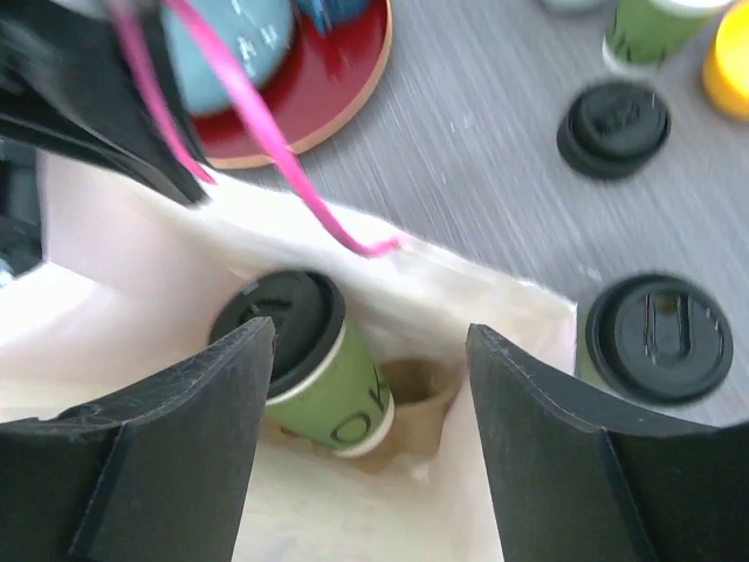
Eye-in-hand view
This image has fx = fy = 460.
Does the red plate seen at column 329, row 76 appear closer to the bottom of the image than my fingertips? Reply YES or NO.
NO.
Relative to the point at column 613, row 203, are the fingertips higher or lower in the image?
Lower.
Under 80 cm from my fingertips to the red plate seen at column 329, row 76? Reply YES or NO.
YES.
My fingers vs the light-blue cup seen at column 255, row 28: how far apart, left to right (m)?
Left 0.124 m.
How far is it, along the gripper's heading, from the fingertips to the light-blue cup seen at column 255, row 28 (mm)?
About 419 mm.
